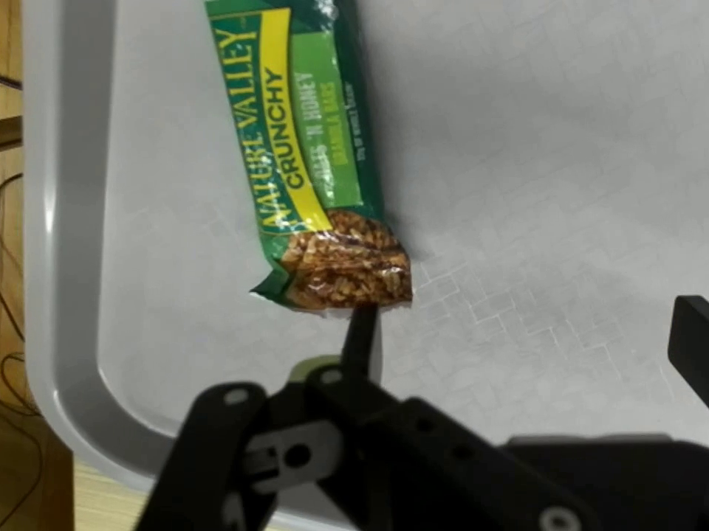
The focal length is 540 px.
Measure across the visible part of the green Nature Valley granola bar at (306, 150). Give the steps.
Actual size ≈ 4.0 cm
Edges: (244, 161), (371, 140)
Apparent size = √((371 − 244)² + (161 − 140)²) = 129 px
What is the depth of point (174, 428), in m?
0.245
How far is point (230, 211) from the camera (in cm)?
20.0
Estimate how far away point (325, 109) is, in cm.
16.0
